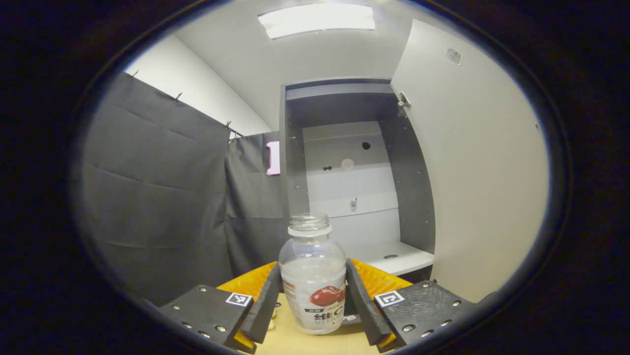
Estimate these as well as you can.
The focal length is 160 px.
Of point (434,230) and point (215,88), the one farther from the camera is point (215,88).
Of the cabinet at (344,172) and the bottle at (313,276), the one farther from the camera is the cabinet.
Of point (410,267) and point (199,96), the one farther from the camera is point (199,96).
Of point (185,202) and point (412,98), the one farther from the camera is point (185,202).
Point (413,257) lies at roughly 33.8 centimetres from the camera.
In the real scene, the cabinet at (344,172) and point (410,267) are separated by 46.4 centimetres, point to point.
